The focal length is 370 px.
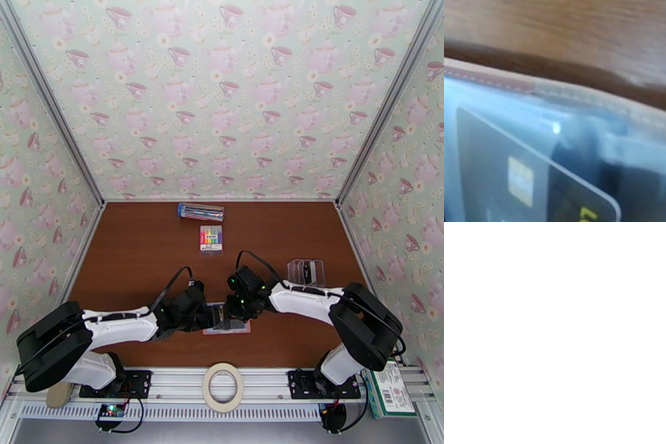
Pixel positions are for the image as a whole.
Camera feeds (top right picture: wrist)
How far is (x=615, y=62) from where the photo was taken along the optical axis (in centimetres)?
7.8

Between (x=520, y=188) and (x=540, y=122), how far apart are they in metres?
0.020

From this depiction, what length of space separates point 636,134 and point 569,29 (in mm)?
28

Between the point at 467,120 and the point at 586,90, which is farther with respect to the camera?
the point at 467,120

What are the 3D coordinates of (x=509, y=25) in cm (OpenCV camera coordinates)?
(-1.2, -2.2, 9.2)

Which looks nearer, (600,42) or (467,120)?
(600,42)

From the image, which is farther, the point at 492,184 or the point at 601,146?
the point at 492,184

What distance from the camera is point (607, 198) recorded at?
7.3 centimetres

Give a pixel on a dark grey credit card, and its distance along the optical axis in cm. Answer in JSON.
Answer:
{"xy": [534, 211], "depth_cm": 9.2}

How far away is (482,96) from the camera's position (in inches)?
3.78

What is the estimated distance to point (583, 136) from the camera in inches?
3.22

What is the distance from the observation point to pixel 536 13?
0.086 m

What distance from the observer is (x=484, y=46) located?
0.099m

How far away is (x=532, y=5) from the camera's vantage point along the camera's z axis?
86 mm

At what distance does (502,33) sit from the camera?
3.69 inches

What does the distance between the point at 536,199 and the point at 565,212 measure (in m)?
0.010

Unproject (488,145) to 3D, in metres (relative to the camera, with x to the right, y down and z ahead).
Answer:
(-0.019, 0.009, 0.100)
